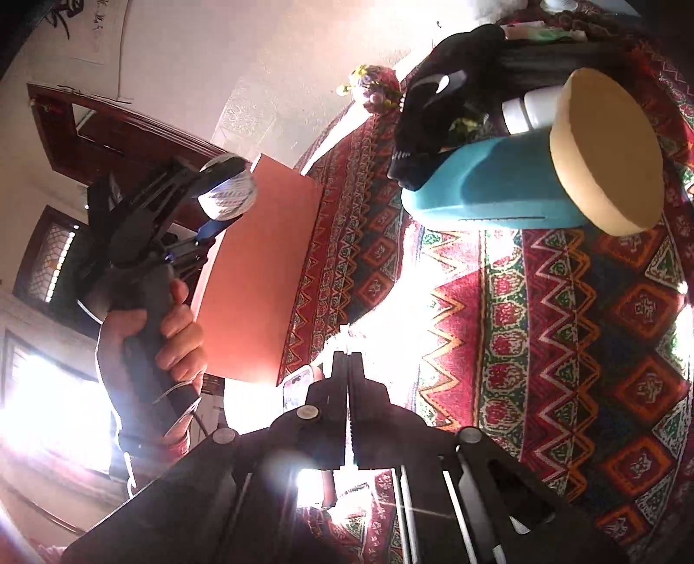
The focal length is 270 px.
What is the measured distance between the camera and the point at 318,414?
7.9 cm

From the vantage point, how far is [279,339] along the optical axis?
376mm

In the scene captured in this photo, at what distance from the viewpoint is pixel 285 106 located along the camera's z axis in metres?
0.70

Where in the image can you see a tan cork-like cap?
(613, 152)

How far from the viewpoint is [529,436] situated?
0.300ft

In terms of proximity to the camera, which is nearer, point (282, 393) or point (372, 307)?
point (372, 307)

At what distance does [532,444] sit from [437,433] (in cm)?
7.0

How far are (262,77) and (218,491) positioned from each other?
89.3 centimetres

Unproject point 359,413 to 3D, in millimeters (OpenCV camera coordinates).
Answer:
(5, 42, 83)

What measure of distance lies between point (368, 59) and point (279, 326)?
0.67 m

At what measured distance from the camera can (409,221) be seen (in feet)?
0.76

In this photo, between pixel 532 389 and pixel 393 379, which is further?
pixel 393 379

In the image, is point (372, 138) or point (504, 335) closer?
point (504, 335)

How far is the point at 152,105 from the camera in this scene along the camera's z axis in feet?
2.18

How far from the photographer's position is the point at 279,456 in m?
0.06

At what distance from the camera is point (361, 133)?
15.93 inches

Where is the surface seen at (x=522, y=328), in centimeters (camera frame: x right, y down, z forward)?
(9.5, 2.2, 11.9)

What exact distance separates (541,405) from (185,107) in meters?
1.16
